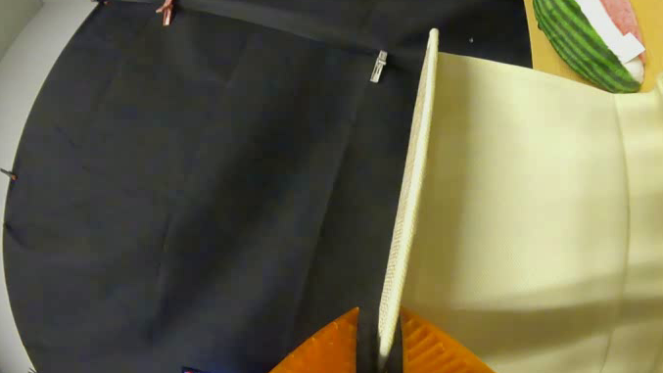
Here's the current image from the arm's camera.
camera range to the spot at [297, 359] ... 10 cm
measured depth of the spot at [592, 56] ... 28 cm
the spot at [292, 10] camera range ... 80 cm
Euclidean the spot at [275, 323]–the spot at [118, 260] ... 50 cm
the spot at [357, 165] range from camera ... 85 cm
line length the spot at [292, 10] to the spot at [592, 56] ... 80 cm
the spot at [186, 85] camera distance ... 82 cm
